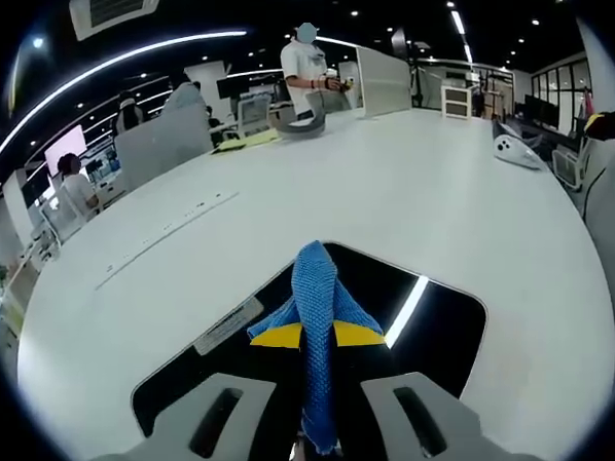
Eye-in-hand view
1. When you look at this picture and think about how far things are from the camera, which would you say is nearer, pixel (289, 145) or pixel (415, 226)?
pixel (415, 226)
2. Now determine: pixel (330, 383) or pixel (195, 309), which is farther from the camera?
pixel (195, 309)
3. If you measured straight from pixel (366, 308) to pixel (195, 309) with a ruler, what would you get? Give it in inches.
5.5 inches
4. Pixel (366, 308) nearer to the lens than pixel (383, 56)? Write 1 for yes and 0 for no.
1
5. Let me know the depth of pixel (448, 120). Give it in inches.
31.3 inches
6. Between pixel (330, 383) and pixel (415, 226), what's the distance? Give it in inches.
7.0 inches
